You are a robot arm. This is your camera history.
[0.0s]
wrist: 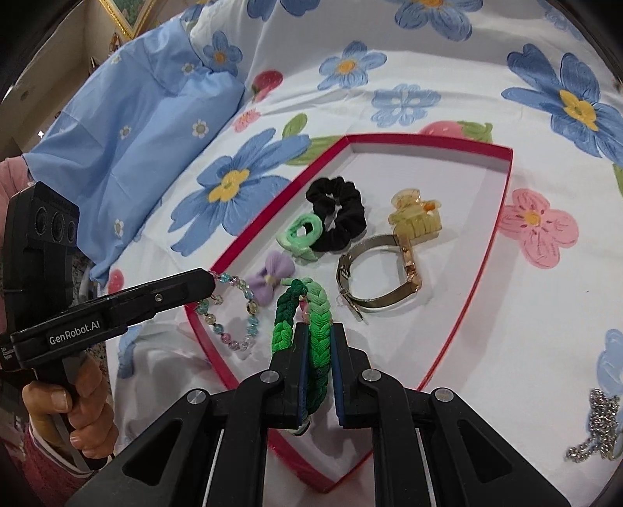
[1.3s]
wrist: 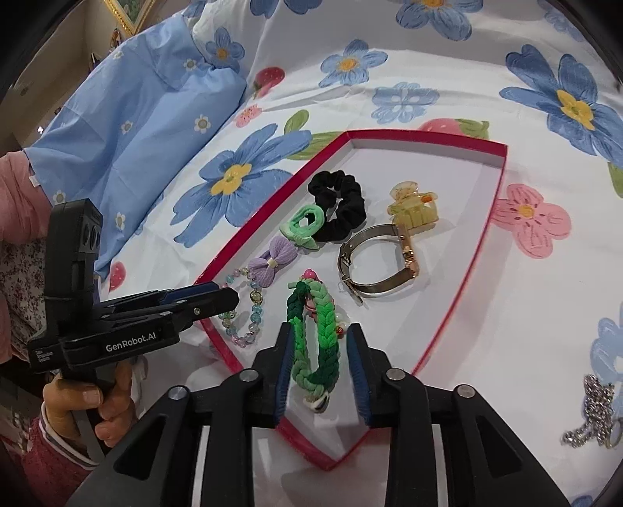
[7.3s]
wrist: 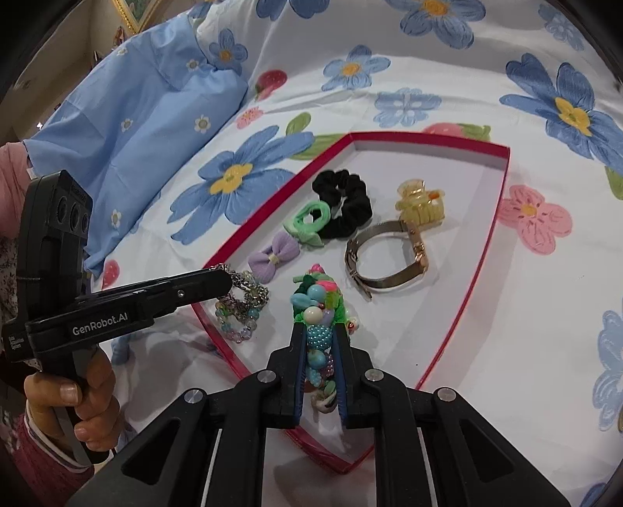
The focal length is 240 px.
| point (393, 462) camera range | 4.3 cm |
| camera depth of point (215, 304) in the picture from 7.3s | 21.0 cm |
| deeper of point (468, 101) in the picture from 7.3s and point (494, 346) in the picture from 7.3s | point (468, 101) in the picture from 7.3s |
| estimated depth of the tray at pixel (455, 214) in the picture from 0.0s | 17.1 cm |
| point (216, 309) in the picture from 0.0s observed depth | 22.5 cm |
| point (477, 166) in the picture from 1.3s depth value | 18.9 cm |
